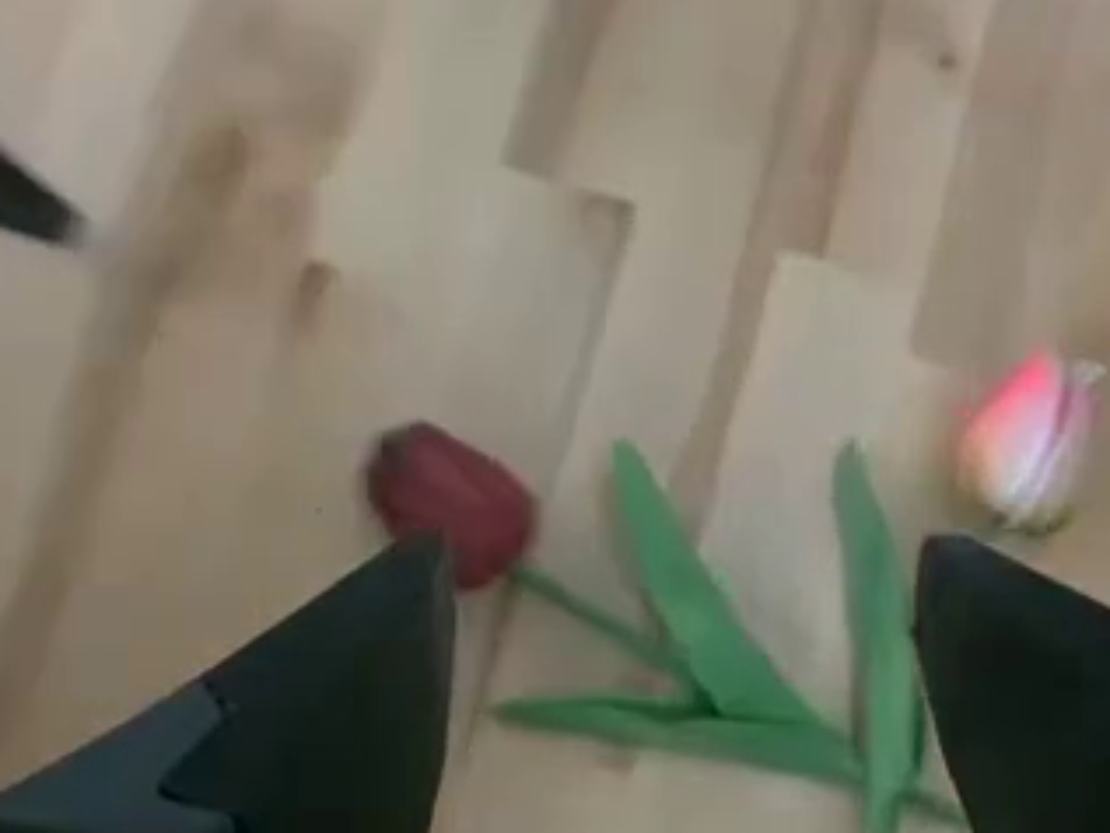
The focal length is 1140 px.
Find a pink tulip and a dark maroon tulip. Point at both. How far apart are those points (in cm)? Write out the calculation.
Pink tulip: at (1024, 432), depth ≈ 29.7 cm
Dark maroon tulip: at (449, 495), depth ≈ 29.2 cm
Offset in the image plane ≈ 15.1 cm
Depth offset = 29.7 − 29.2 = 0.5 cm
Distance = √(offset in the image plane² + depth offset²) = √(15.1² + 0.5²) = 15.1 cm
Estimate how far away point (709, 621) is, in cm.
30.9
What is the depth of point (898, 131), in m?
0.344
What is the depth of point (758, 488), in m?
0.322
